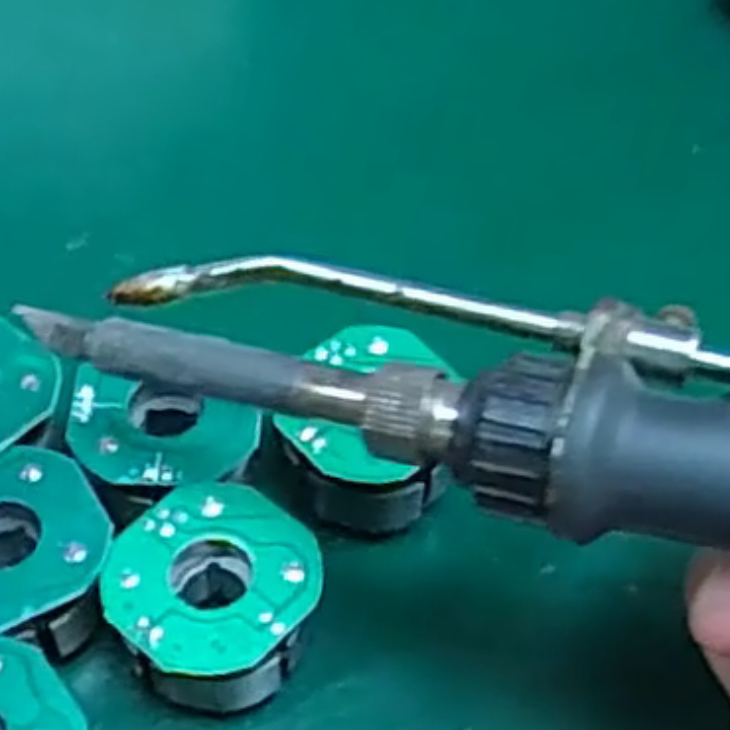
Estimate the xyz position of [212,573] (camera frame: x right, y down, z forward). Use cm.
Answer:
(-2.4, 3.2, 19.0)

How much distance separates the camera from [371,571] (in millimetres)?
206

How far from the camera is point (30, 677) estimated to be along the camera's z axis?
0.170 metres

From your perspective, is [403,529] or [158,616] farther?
[403,529]

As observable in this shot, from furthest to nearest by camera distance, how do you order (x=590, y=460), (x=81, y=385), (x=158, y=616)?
(x=81, y=385)
(x=158, y=616)
(x=590, y=460)

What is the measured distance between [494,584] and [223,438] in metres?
0.052

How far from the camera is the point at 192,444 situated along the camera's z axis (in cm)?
19.7

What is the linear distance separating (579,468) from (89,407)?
0.305ft

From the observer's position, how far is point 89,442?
0.196 meters

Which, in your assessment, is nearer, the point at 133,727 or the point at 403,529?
the point at 133,727

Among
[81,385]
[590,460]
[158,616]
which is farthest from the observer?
[81,385]

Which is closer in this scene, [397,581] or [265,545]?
[265,545]

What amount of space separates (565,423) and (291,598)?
0.192ft

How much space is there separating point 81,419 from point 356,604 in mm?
54

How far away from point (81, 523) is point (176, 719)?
34 mm

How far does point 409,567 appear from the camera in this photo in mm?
208

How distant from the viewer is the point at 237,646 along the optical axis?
173mm

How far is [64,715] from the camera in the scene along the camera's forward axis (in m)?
0.167

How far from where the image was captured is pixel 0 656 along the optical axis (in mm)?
172

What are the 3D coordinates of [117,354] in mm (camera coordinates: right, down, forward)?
(-34, -1, 169)

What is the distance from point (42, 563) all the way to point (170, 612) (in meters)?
0.021

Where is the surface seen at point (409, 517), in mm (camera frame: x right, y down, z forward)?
(7, 26, 206)

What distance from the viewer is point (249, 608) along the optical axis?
0.178 meters
